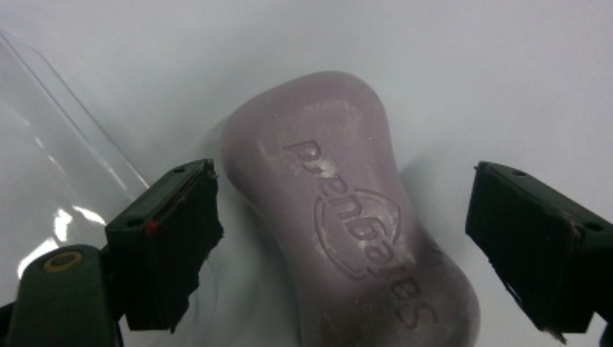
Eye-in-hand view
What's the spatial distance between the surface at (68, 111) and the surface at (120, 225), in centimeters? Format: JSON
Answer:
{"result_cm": 7.8}
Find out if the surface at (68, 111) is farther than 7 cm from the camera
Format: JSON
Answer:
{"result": true}
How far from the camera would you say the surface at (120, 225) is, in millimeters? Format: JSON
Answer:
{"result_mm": 64}
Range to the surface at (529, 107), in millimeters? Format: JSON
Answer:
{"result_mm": 125}
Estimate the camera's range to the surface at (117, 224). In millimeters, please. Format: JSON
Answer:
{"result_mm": 64}
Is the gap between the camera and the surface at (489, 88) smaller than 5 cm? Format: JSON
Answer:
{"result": false}
